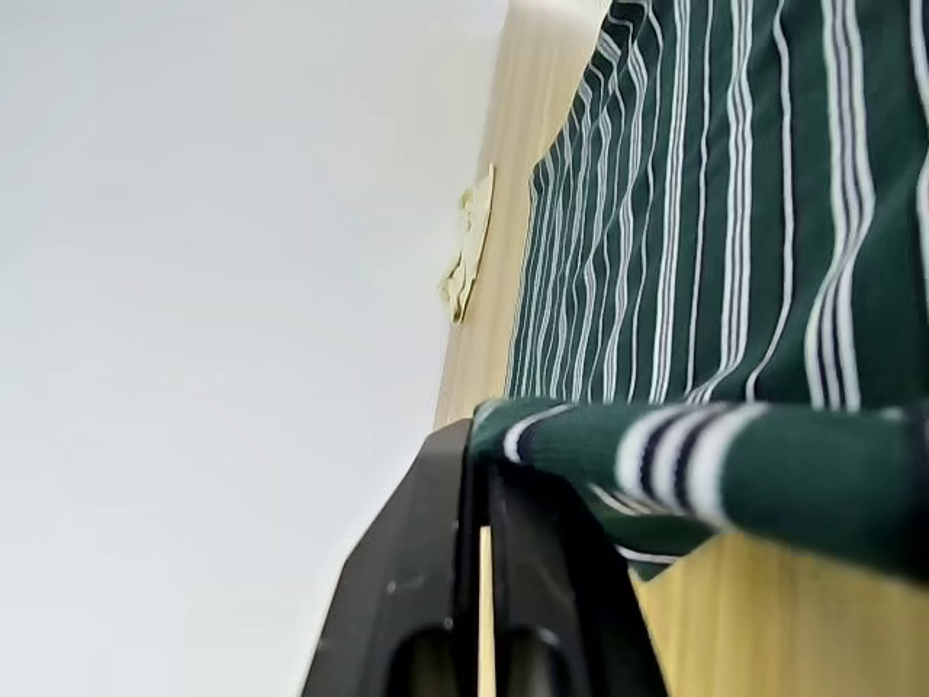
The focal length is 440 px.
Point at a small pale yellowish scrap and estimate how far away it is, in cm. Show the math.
Location: (456, 301)
Edge pixels: (450, 314), (482, 178)
Apparent size = sqrt((482 - 450)^2 + (314 - 178)^2) = 140 px
True size ≈ 20.1 cm
Depth = focal length * true size / apparent size = 440 * 20.1 / 140 = 63.2 cm
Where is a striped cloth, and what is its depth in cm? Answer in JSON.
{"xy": [720, 355], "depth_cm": 14.0}
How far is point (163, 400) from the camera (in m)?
0.58
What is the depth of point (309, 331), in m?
0.65
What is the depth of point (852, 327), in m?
0.10
